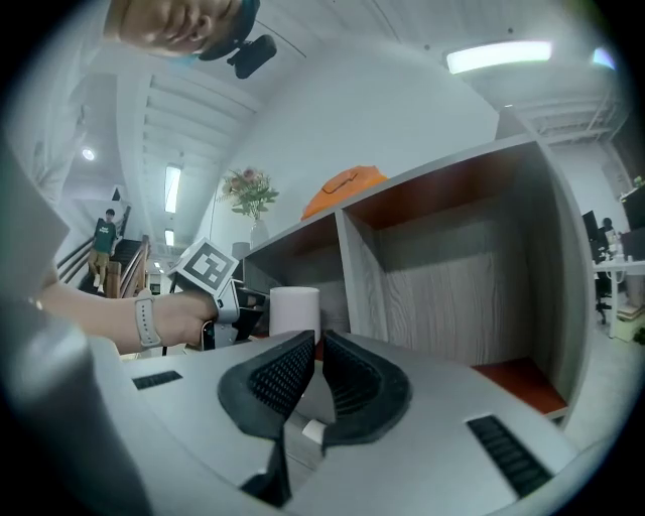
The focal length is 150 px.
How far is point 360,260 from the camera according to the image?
0.20 m

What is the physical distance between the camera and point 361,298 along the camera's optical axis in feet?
0.59

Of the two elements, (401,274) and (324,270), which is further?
(324,270)

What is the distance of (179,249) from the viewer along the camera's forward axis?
2953 millimetres

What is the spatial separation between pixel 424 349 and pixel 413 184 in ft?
0.85

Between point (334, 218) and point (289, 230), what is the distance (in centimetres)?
9.1

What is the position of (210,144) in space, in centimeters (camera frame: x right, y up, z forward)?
(-137.7, 138.5, 137.0)

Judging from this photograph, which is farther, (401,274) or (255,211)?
(255,211)

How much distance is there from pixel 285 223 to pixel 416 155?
1.392 feet

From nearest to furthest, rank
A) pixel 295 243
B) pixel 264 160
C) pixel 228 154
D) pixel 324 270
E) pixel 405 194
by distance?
pixel 405 194 → pixel 295 243 → pixel 324 270 → pixel 264 160 → pixel 228 154

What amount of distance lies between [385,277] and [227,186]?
0.53 m

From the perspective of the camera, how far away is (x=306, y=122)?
51.2 centimetres

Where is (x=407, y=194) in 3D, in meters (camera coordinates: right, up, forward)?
(0.107, 0.078, 0.167)

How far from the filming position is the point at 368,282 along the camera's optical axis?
207 mm

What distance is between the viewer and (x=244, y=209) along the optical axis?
459 mm

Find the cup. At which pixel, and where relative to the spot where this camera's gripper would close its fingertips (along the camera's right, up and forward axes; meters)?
(293, 308), offset (-0.032, -0.020, 0.096)

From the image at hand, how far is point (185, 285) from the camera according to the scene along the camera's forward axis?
0.571 ft

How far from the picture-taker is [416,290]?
9.18 inches
